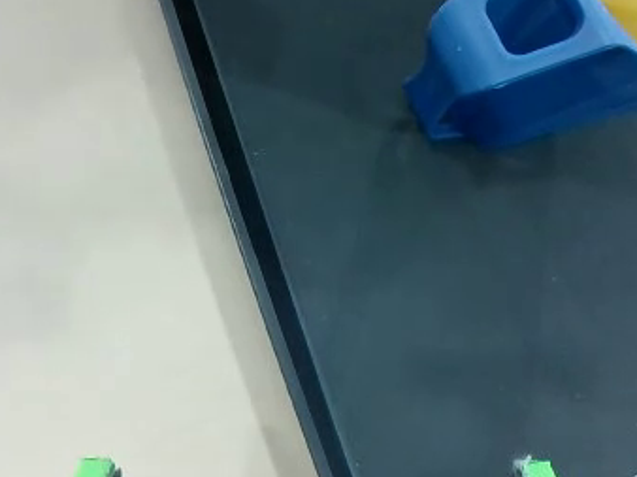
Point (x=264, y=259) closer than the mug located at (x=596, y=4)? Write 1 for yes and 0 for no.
0

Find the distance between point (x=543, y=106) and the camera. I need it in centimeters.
That's 21.0 cm.

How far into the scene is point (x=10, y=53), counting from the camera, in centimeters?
24.1 cm from the camera.

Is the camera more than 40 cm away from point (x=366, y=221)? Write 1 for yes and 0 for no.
0

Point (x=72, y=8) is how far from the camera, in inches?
9.8 in.

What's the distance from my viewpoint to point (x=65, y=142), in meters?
Looks like 0.243 m.

